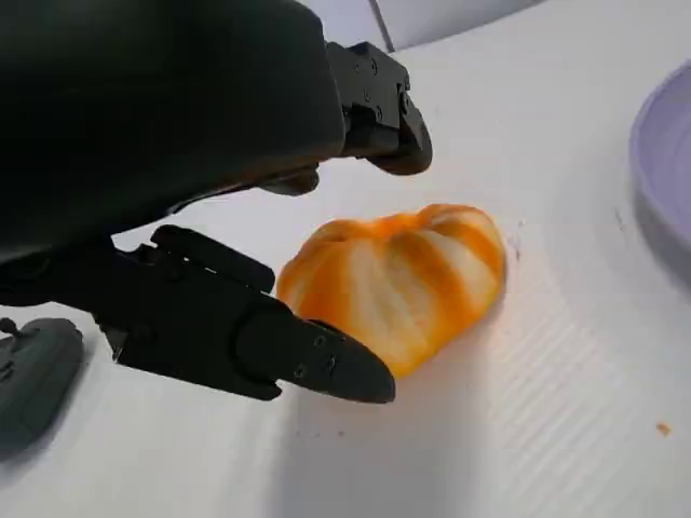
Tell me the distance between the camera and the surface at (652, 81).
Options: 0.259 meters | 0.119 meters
0.259 meters
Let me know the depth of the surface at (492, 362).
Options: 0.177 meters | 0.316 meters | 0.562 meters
0.177 meters
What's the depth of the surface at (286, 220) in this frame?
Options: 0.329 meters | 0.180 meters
0.329 meters
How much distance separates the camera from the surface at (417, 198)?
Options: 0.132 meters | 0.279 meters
0.279 meters
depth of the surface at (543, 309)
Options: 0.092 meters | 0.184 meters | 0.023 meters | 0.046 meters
0.184 meters
